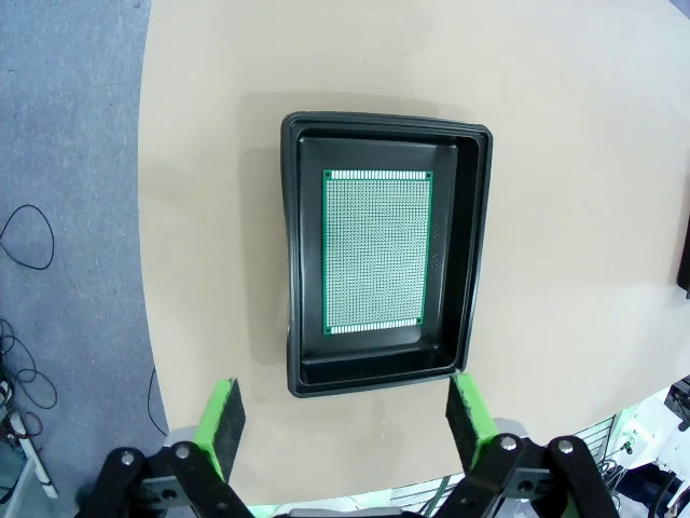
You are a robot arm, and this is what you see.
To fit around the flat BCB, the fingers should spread 7.8 centimeters.
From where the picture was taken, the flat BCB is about 27.2 centimeters away.
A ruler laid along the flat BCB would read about 11.7 centimeters.
